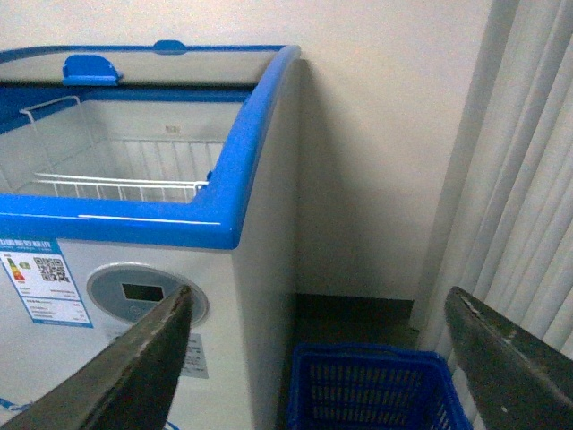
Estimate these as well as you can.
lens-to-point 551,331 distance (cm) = 45.9
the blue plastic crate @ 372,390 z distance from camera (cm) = 82.3
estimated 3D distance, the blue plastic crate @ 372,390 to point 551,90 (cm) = 68.7
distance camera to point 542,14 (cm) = 46.4
